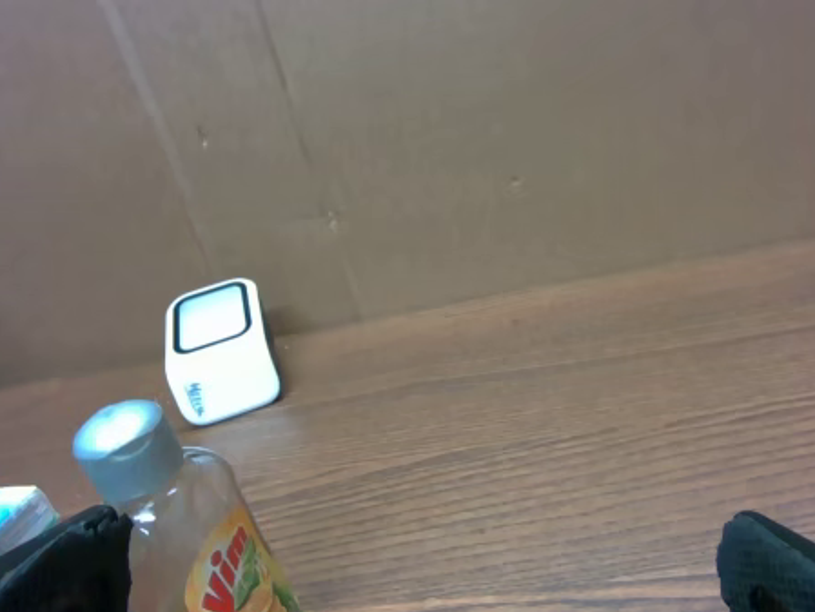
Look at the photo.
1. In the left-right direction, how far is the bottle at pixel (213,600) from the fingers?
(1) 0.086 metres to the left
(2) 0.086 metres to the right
(1) 0.086 metres to the left
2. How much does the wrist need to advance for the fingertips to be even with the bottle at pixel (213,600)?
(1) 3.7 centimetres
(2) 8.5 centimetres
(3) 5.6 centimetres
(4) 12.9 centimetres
(2) 8.5 centimetres
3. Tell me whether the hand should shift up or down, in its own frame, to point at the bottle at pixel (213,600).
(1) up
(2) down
(2) down
